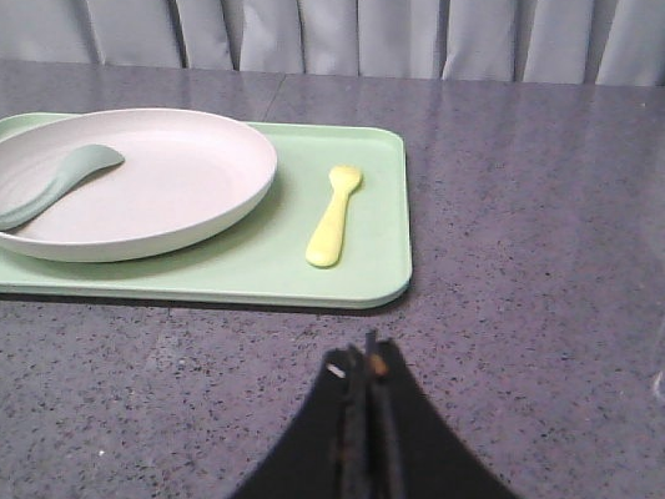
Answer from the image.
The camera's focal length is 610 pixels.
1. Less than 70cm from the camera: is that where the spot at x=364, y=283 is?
Yes
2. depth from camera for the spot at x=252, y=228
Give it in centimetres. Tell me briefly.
The distance from the camera to the spot at x=252, y=228 is 45cm.
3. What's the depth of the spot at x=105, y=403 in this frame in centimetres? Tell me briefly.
In camera coordinates, the spot at x=105, y=403 has a depth of 31cm.
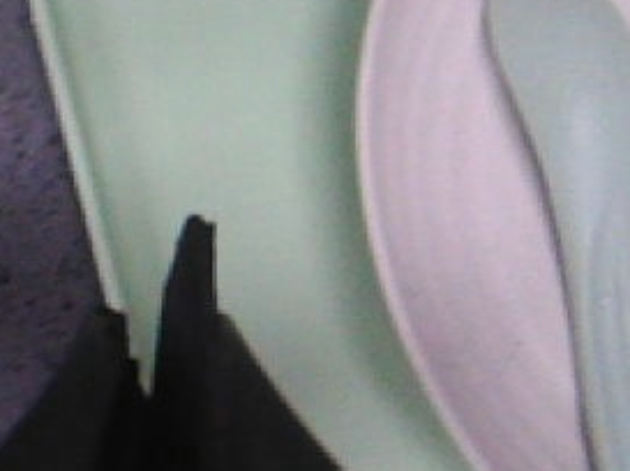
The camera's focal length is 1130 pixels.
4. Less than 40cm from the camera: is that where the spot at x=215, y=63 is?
Yes
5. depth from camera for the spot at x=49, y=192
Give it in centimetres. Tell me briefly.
The distance from the camera to the spot at x=49, y=192 is 25cm.
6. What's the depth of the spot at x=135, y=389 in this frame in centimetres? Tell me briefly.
In camera coordinates, the spot at x=135, y=389 has a depth of 12cm.
